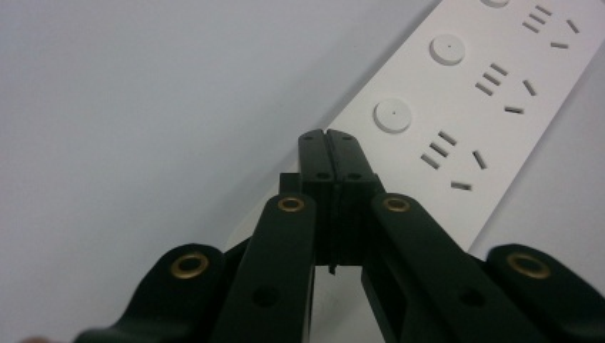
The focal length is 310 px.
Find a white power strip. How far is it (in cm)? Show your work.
Pixel: (484, 107)
Endpoints: (413, 34), (542, 132)
Apparent span = √((542 − 413)² + (132 − 34)²) = 162 px
Physical span ≈ 6.7 cm
Distance = focal length × physical span ÷ apparent span = 310 × 6.7 ÷ 162 = 12.8 cm
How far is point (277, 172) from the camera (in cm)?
14.8
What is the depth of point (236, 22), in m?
0.177
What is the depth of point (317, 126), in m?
0.155
